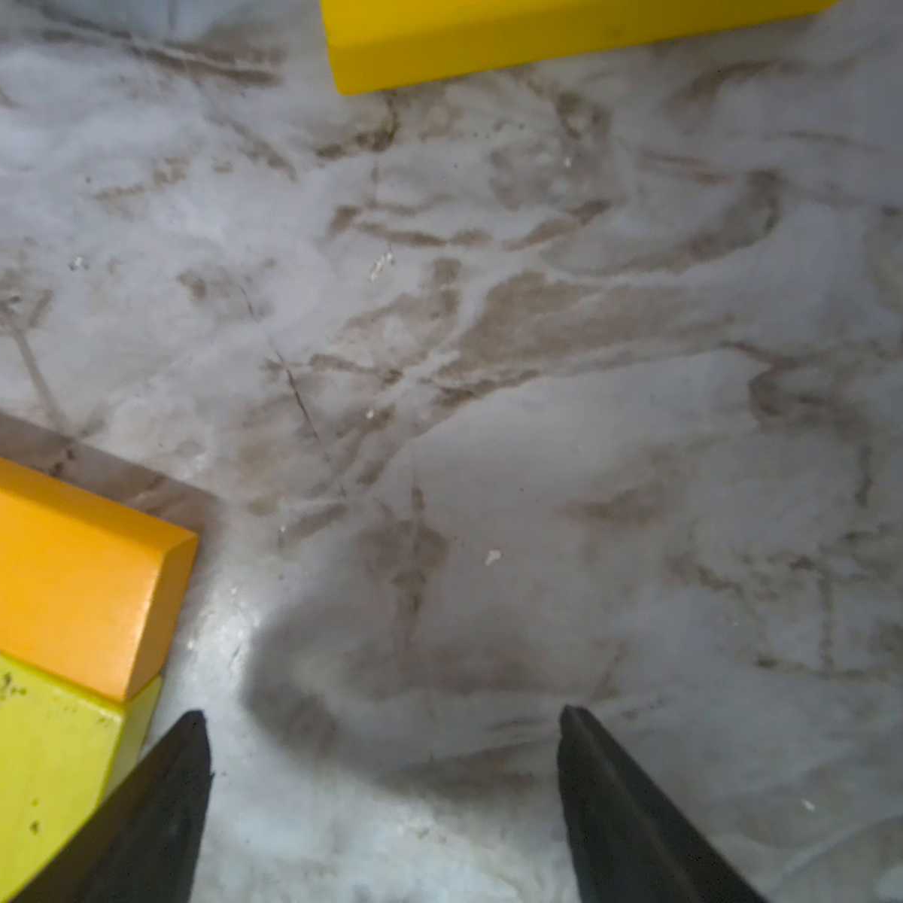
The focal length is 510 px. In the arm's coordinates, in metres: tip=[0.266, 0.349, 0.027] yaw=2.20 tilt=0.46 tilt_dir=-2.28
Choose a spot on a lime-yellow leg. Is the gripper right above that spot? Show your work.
Lime-yellow leg: at (26, 780)
Going straight down, the gripper lands at: (395, 710)
Gap right in the picture ≈ -0.072 m
Gap up in the picture ≈ -0.011 m
Picture right, in the arm's axes = (cos(yaw), sin(yaw)) = (cos(2.20), sin(2.20)) = (-0.589, 0.808)
Picture up, in the arm's axes = (-sin(yaw), cos(yaw)) = (-0.808, -0.589)
Move = gap right × picture right + gap up × picture up = -0.072 × (-0.589, 0.808) + (-0.011) × (-0.808, -0.589) = (0.051, -0.052) m
New position = tip + move = (0.266, 0.349) + (0.051, -0.052) = (0.317, 0.297) m
Length of the move = √(0.051² + (-0.052)²) = 0.073 m
Lined up (within 0.02 m)? 0.073 ≥ 0.02, so no
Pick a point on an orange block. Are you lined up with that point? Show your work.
Orange block: at (19, 562)
Going straight down, the gripper lands at: (395, 710)
Gap right in the picture ≈ -0.070 m
Gap up in the picture ≈ 0.030 m
Picture right, in the arm's axes = (cos(yaw), sin(yaw)) = (cos(2.20), sin(2.20)) = (-0.589, 0.808)
Picture up, in the arm's axes = (-sin(yaw), cos(yaw)) = (-0.808, -0.589)
Move = gap right × picture right + gap up × picture up = -0.070 × (-0.589, 0.808) + 0.030 × (-0.808, -0.589) = (0.017, -0.074) m
New position = tip + move = (0.266, 0.349) + (0.017, -0.074) = (0.283, 0.275) m
Length of the move = √(0.017² + (-0.074)²) = 0.076 m
Lined up (within 0.02 m)? 0.076 ≥ 0.02, so no
